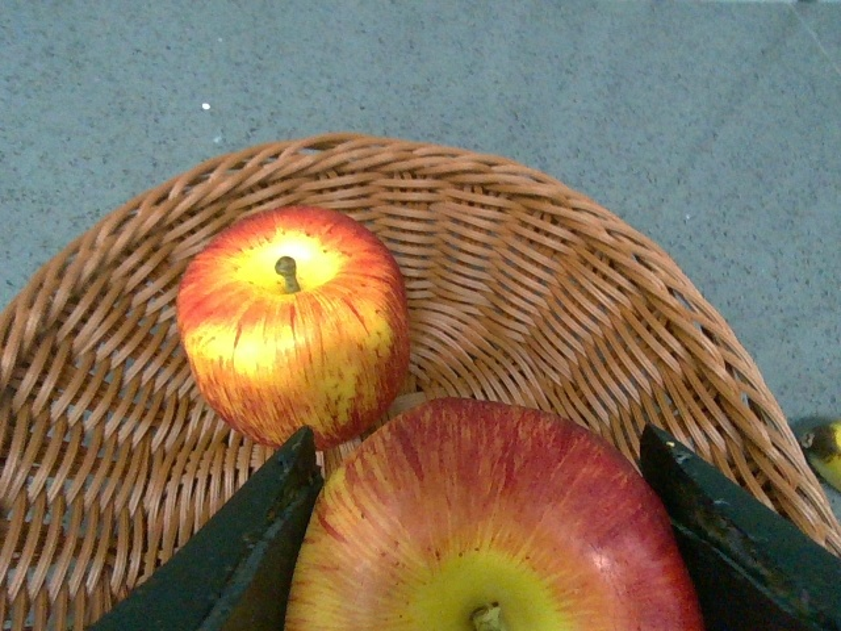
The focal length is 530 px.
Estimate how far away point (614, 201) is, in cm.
28.4
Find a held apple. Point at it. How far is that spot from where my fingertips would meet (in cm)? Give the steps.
Where the fingertips would meet: at (473, 418), depth: about 10.2 cm
Held apple: at (493, 527), depth: about 7.5 cm
Forward = object depth - fingertip depth = 7.5 - 10.2 = -2.7 cm
Right of the fingertips: about 0.0 cm
Down from the fingertips: about 1.1 cm
Distance = sqrt(forward^2 + right^2 + down^2) = sqrt((-2.7)^2 + 0.0^2 + 1.1^2) = 2.9 cm
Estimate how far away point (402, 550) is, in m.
0.074
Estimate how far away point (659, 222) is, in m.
0.280
